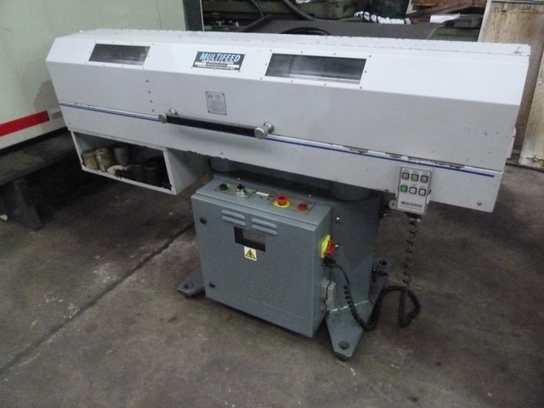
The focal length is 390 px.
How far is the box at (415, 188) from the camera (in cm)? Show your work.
Edge pixels: (416, 168), (410, 213)
True size ≈ 13.2 cm
Apparent size = sqrt((416 - 410)^2 + (213 - 168)^2) = 45 px
Distance = focal length * true size / apparent size = 390 * 13.2 / 45 = 114.4 cm
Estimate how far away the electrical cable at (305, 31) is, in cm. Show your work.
Edge pixels: (280, 32), (330, 34)
True size ≈ 35.9 cm
Apparent size = sqrt((330 - 280)^2 + (34 - 32)^2) = 50 px
Distance = focal length * true size / apparent size = 390 * 35.9 / 50 = 280.0 cm
